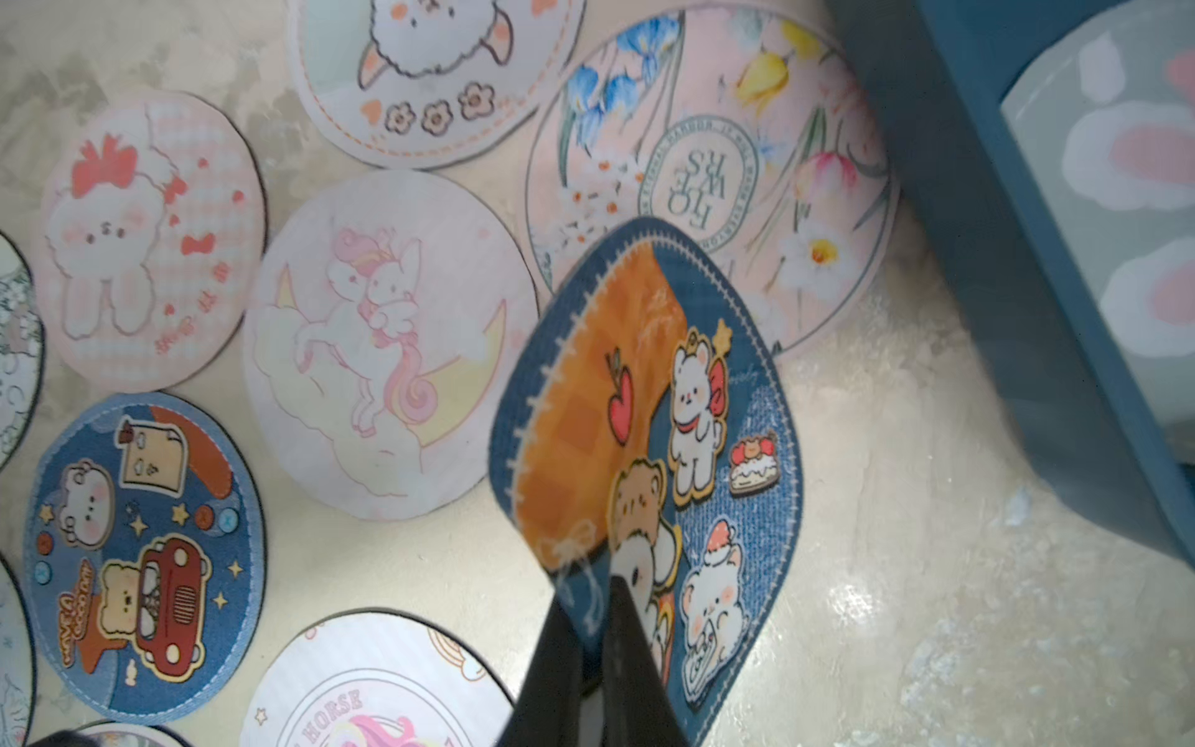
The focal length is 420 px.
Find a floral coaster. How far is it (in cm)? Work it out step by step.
Location: (732, 144)
Opposite edges: (543, 117), (893, 217)
Span in the image = sqrt((893 - 543)**2 + (217 - 117)**2) = 364 px
Actual span ~ 17.8 cm
Distance from the camera = focal length * actual span / span in the image = 420 * 17.8 / 364 = 20.5 cm
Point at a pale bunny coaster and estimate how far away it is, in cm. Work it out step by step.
Location: (151, 229)
Opposite edges: (123, 391), (175, 93)
Span in the image = sqrt((175 - 123)**2 + (391 - 93)**2) = 303 px
Actual span ~ 17.8 cm
Distance from the camera = focal length * actual span / span in the image = 420 * 17.8 / 303 = 24.7 cm
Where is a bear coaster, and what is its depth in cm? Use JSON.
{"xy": [143, 527], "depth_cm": 25.5}
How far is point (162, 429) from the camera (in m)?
0.26
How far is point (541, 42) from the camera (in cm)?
22.6
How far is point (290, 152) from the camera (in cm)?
25.1
